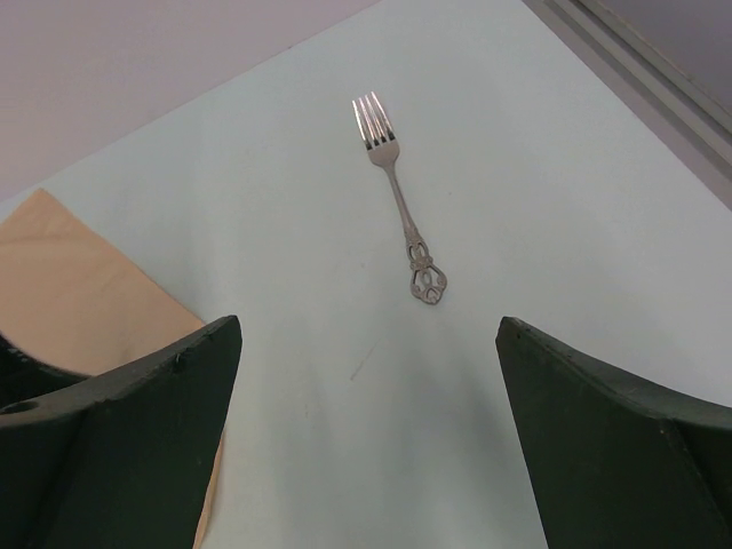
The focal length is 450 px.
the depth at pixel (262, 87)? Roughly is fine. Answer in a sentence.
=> Pixel (262, 87) lies at roughly 48 cm from the camera.
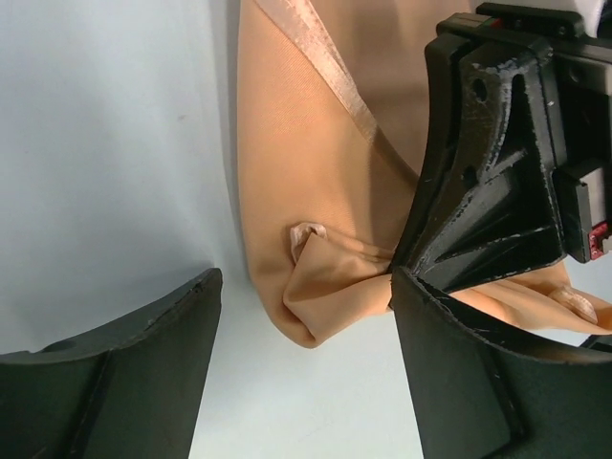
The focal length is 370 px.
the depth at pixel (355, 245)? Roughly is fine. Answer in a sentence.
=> Pixel (355, 245) lies at roughly 19 cm from the camera.
